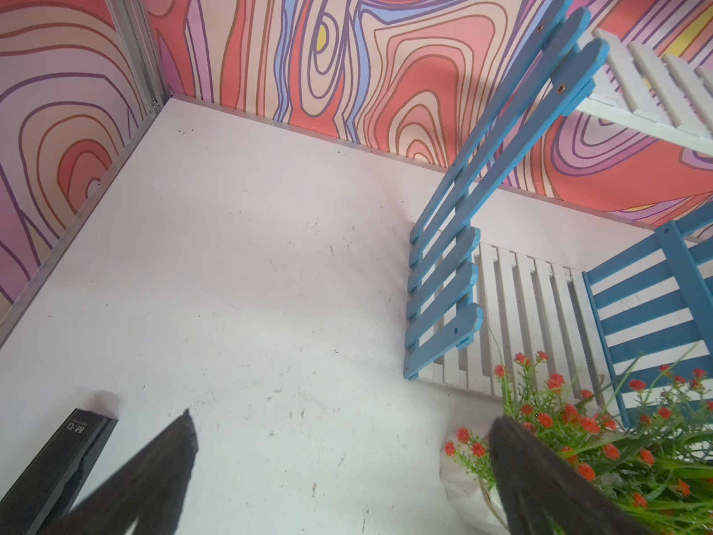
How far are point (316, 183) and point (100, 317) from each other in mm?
322

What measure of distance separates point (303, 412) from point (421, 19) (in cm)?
49.9

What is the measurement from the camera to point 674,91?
220mm

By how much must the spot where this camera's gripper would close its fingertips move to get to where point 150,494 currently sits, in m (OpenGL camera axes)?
(-0.047, -0.005, 0.023)

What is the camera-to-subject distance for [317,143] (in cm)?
51.3

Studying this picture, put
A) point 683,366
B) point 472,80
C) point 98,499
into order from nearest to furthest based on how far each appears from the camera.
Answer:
point 98,499 < point 683,366 < point 472,80

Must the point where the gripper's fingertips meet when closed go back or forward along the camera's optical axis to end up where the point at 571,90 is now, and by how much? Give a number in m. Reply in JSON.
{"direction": "forward", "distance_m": 0.094}

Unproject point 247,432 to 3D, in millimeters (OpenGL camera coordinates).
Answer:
(-111, -156, -298)

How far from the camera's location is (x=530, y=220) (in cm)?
55.2

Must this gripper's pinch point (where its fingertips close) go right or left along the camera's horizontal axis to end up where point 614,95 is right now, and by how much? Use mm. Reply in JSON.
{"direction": "right", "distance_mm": 170}

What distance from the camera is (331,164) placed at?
0.50 meters

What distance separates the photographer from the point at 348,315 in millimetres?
383

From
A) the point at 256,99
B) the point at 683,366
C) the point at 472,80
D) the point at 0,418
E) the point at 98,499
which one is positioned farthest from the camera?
the point at 256,99

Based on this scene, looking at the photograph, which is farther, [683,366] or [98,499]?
[683,366]

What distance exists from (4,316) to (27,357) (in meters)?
0.10

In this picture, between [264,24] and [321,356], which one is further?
[264,24]

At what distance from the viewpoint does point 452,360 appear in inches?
14.90

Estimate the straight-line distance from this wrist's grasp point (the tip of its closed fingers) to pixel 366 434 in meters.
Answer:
0.26

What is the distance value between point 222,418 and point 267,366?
0.06 meters

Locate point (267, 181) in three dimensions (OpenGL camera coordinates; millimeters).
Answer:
(-138, 124, -449)

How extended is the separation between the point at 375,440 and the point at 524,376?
16.2cm

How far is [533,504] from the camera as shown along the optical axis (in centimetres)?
8.3

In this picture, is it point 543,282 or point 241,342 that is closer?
point 241,342

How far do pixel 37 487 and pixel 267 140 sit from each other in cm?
45.8

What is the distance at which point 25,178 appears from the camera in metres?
0.32

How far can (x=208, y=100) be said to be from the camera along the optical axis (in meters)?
0.51

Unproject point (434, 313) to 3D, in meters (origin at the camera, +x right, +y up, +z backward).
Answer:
(0.078, -0.043, -0.310)
